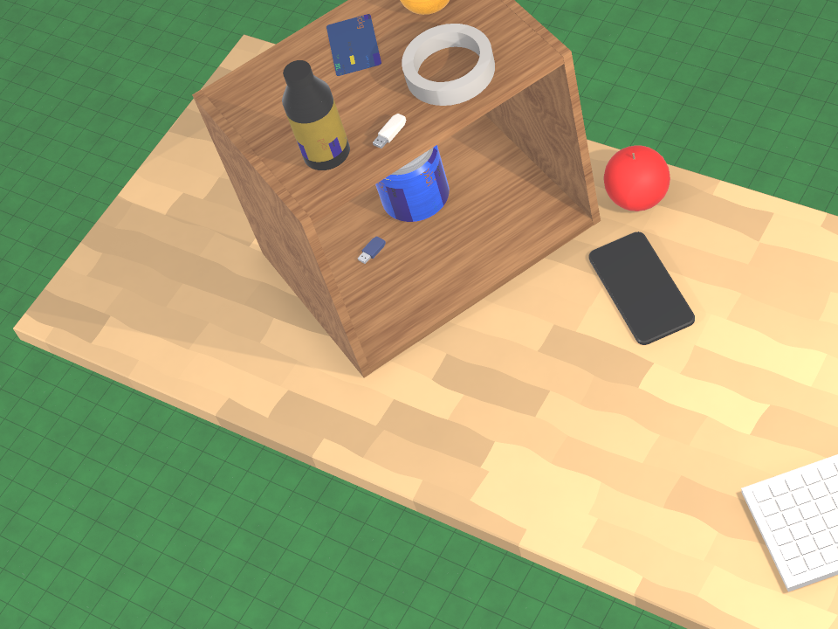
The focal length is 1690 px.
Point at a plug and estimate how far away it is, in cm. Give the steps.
Position in the image: (389, 130)
Endpoints: (376, 145), (403, 115)
Size in pixels = √((403 − 376)² + (145 − 115)²) = 40 px
Physical size ≈ 4.6 cm
Depth = focal length × physical size ÷ size in pixels = 1690 × 4.6 ÷ 40 = 194.3 cm
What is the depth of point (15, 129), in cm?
372.5
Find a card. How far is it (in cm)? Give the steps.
Position in the image: (353, 44)
Endpoints: (331, 50), (375, 39)
Size in pixels = √((375 − 331)² + (50 − 39)²) = 45 px
Physical size ≈ 5.3 cm
Depth = focal length × physical size ÷ size in pixels = 1690 × 5.3 ÷ 45 = 199.0 cm
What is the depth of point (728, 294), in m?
2.04
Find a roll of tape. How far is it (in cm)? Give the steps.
Position in the image: (453, 87)
Endpoints: (404, 74), (492, 54)
Size in pixels = √((492 − 404)² + (74 − 54)²) = 90 px
Physical size ≈ 10.0 cm
Depth = focal length × physical size ÷ size in pixels = 1690 × 10.0 ÷ 90 = 187.8 cm
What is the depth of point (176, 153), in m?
2.35
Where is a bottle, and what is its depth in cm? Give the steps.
Position in the image: (313, 118)
Endpoints: (289, 123), (335, 106)
Size in pixels = √((335 − 289)² + (123 − 106)²) = 49 px
Physical size ≈ 5.2 cm
Depth = focal length × physical size ÷ size in pixels = 1690 × 5.2 ÷ 49 = 179.3 cm
